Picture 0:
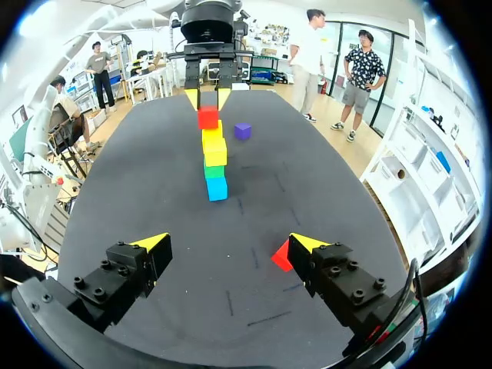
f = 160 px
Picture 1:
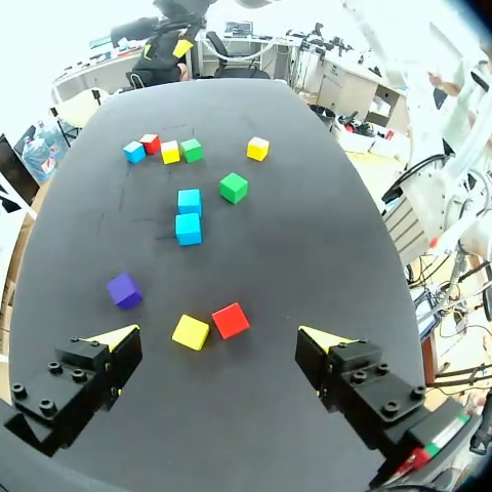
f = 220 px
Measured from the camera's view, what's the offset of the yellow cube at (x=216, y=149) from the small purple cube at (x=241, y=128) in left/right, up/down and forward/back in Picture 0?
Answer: 0.040m to the left; 0.081m down; 0.158m back
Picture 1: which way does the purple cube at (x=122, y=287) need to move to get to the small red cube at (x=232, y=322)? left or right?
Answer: right
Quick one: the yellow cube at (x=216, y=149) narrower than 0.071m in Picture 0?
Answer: yep
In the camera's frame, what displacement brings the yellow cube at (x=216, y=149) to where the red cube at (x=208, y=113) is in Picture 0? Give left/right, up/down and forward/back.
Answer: 0.016m to the left; 0.060m up; 0.013m forward
